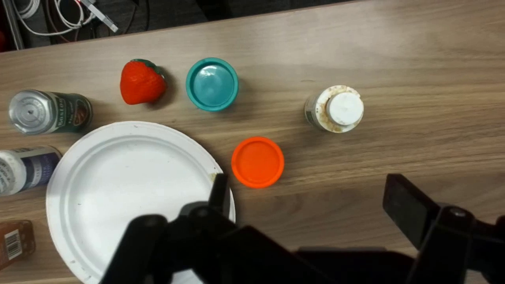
To pick up the orange lid, how wide is it across in cm? Return JSON.
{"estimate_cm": 5.1}

the bottle cap near column 211, row 79 broader than 9 centimeters
Return JSON.
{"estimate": false}

Which sits further from the lens, the white bottle near column 333, row 107 or the orange lid? Return JSON.
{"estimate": "orange lid"}

Distance of the bottle cap near column 211, row 79 from the lens in cm? Return JSON.
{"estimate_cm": 28.0}

